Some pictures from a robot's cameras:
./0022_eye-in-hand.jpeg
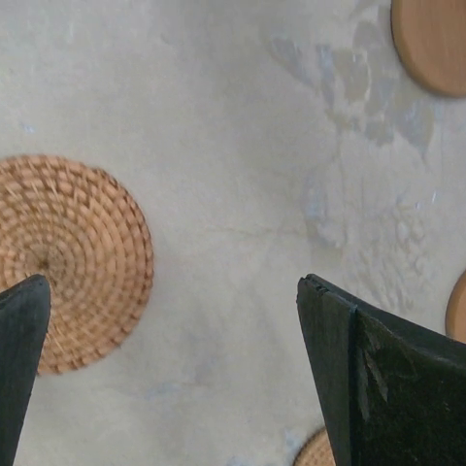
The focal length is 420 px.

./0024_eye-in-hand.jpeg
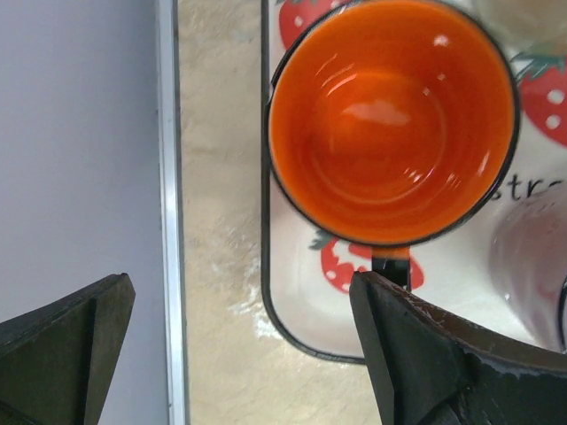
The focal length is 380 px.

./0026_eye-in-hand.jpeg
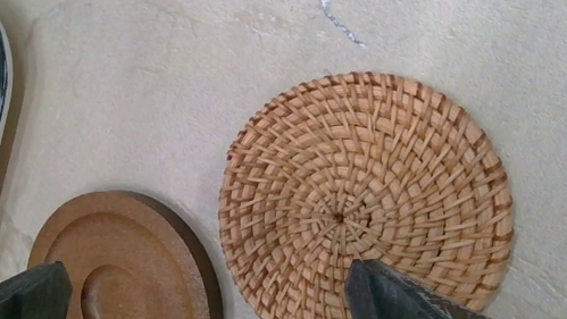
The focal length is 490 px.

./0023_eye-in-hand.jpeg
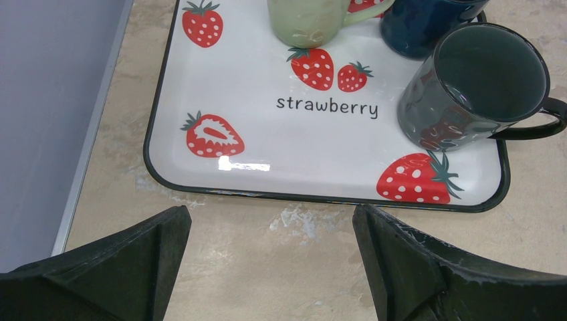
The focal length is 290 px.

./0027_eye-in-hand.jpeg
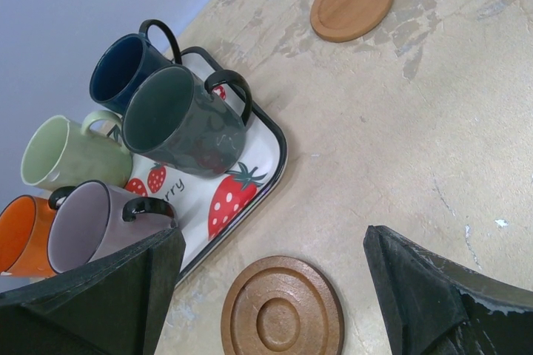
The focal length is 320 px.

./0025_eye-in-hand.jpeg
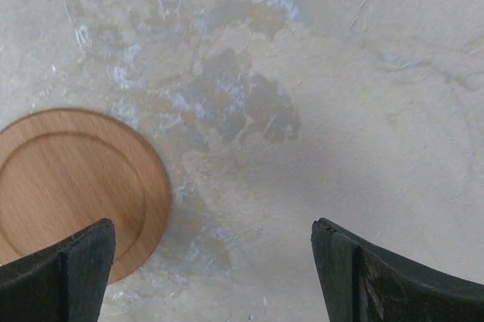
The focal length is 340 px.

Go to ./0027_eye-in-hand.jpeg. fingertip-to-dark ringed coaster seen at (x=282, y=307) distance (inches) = 5
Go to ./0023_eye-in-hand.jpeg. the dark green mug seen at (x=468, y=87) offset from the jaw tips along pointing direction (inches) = 7
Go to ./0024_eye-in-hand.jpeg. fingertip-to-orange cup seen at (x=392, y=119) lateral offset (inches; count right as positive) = +3
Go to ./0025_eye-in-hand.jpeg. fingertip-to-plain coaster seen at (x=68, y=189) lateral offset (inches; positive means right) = -3
